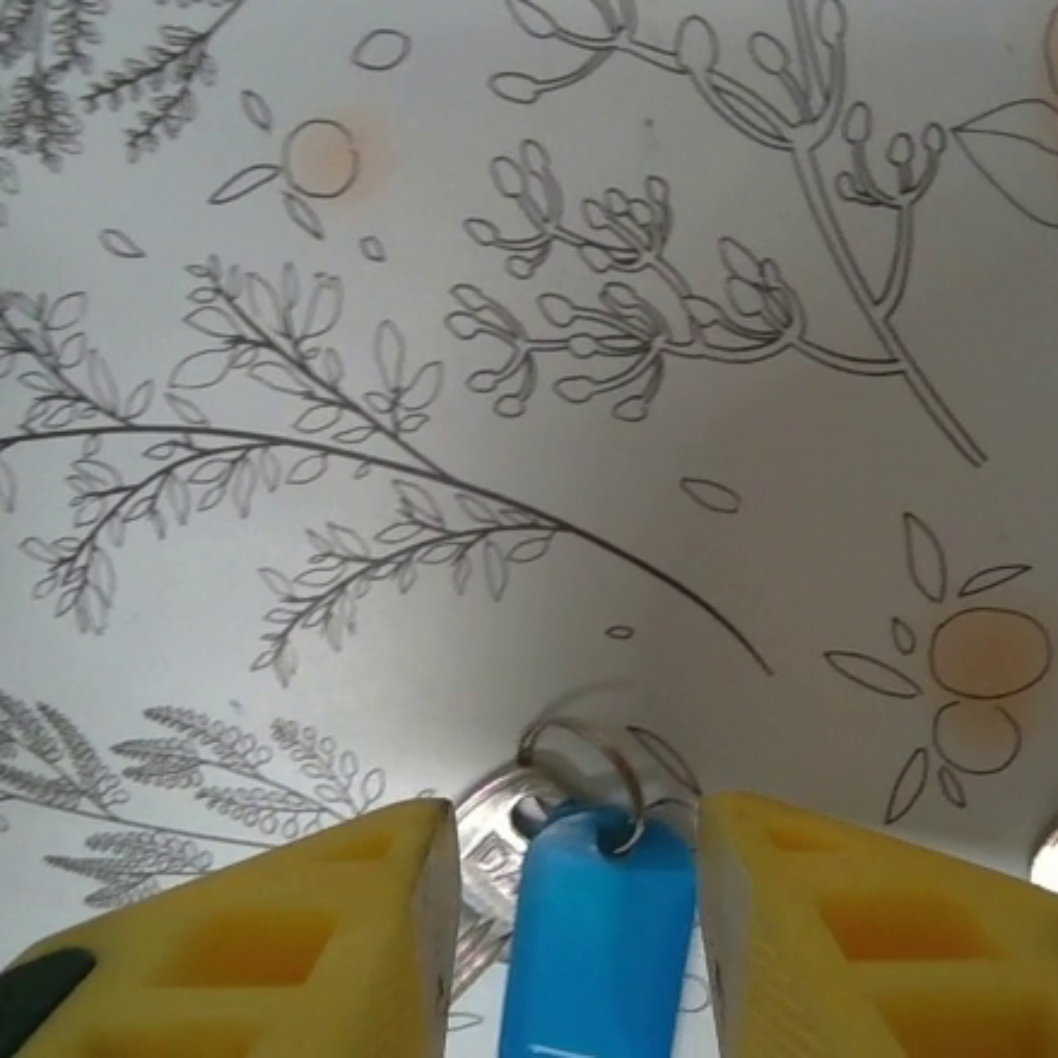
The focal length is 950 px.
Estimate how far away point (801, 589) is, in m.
0.107
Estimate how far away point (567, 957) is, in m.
0.115
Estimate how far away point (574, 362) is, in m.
0.107
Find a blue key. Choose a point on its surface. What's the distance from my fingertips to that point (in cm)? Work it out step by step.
Where the fingertips would meet: at (578, 837), depth ≈ 9.3 cm
Blue key: at (603, 919), depth ≈ 11.3 cm
Ahead = object depth - fingertip depth = 11.3 - 9.3 = 2.0 cm
Right of the fingertips ≈ 0.3 cm
Down from the fingertips ≈ 1.7 cm
Total distance = √(ahead² + right² + down²) = √(2.0² + 0.3² + 1.7²) = 2.6 cm
